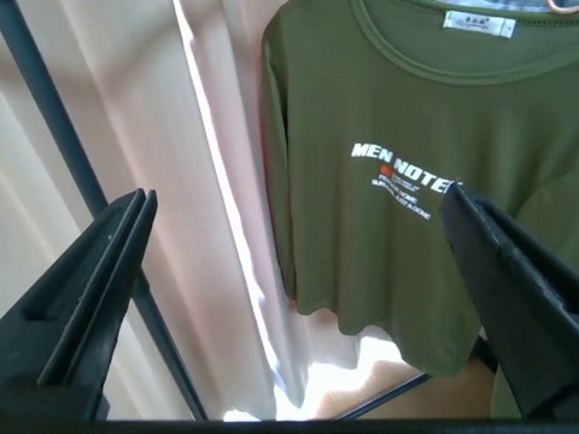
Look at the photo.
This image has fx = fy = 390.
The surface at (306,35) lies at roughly 38 centimetres from the camera.
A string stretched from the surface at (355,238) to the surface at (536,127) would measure 23 centimetres.
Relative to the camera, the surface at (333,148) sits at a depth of 43 centimetres.
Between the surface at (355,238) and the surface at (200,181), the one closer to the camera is the surface at (355,238).
